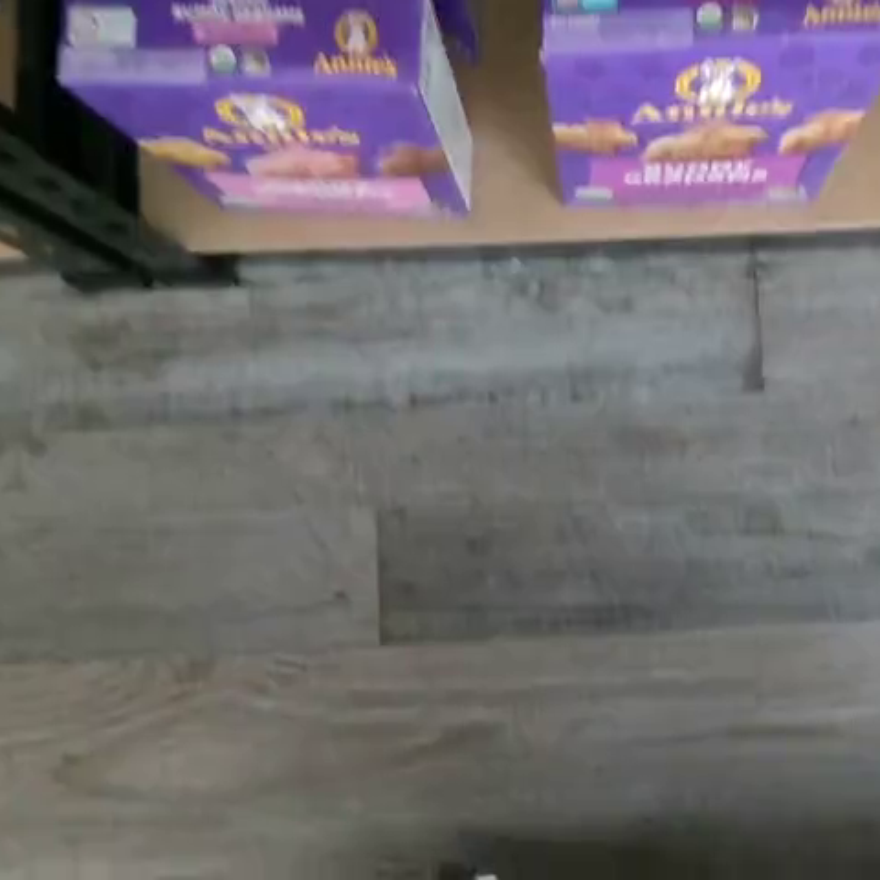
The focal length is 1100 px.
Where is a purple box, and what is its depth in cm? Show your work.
Position in the image: (684, 99)
Endpoints: (550, 102), (871, 102)
Span in pixels = 871 - 550 = 321 px
Real span ≈ 13.6 cm
Depth = focal length × real span / span in pixels = 1100 × 13.6 / 321 = 46.6 cm
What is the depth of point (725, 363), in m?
0.676
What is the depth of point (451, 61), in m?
0.622
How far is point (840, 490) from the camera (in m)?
0.667
